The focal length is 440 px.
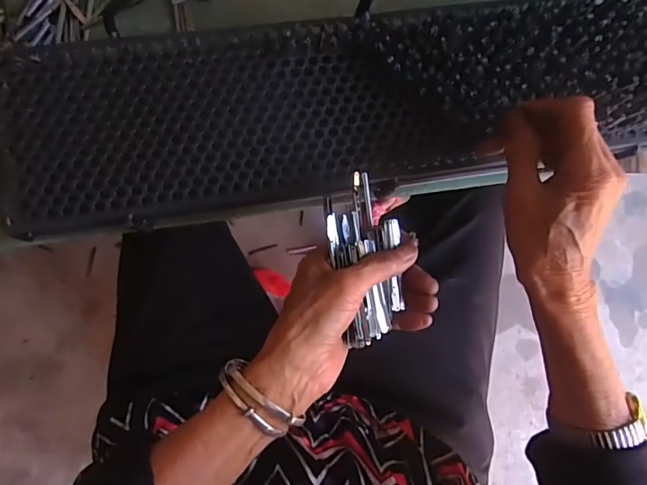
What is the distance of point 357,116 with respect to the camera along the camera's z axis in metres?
0.368

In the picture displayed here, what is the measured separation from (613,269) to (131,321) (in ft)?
3.864

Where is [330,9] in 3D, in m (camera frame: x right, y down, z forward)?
(0.007, -0.238, 0.446)

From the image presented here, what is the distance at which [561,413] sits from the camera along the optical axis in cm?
33.7

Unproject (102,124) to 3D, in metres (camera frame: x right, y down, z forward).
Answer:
(-0.178, -0.096, 0.351)

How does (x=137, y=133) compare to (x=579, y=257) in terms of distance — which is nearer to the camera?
(x=579, y=257)

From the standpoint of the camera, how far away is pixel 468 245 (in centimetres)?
52.2

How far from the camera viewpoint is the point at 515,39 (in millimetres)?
367

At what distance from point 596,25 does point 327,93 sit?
23.8cm

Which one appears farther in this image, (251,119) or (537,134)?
(251,119)

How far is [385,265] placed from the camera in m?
0.305

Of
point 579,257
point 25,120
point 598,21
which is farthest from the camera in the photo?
point 598,21

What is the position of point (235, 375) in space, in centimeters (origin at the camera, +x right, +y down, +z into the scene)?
(-5.6, 8.5, 28.5)

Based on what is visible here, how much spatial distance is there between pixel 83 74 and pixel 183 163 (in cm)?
10.9

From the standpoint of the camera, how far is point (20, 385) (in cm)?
92.8

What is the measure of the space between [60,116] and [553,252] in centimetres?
37.9

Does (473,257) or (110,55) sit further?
(473,257)

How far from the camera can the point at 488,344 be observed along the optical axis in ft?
1.681

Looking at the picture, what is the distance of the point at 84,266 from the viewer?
0.956 meters

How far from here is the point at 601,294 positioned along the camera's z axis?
1165 millimetres

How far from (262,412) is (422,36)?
1.012 feet

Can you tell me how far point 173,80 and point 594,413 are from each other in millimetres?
402

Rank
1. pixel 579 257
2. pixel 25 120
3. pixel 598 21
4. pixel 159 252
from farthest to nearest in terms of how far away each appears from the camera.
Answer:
pixel 159 252, pixel 598 21, pixel 25 120, pixel 579 257
